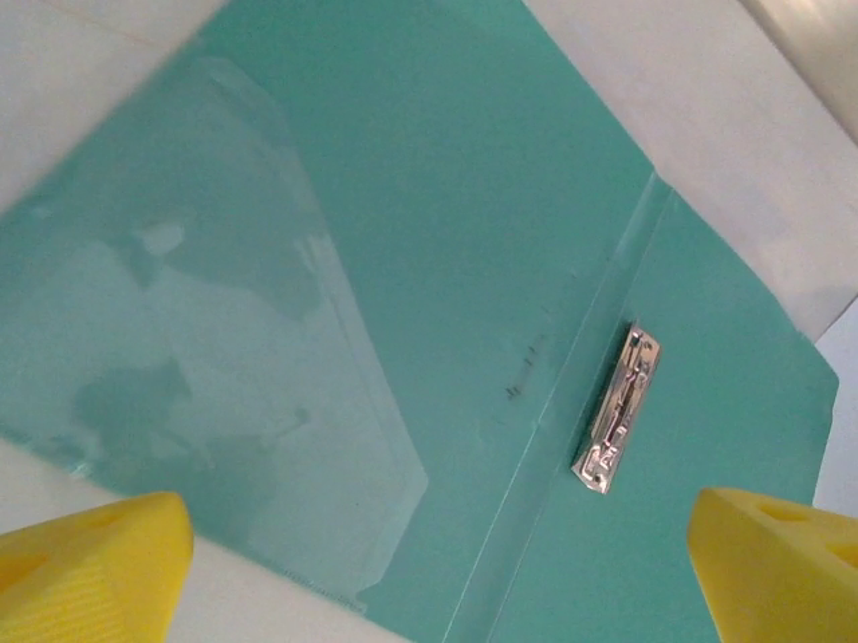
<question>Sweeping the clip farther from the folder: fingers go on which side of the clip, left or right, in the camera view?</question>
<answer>left</answer>
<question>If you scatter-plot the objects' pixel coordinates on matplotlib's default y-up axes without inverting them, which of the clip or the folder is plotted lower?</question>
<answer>the folder</answer>
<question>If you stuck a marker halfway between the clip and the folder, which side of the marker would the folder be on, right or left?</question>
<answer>left</answer>
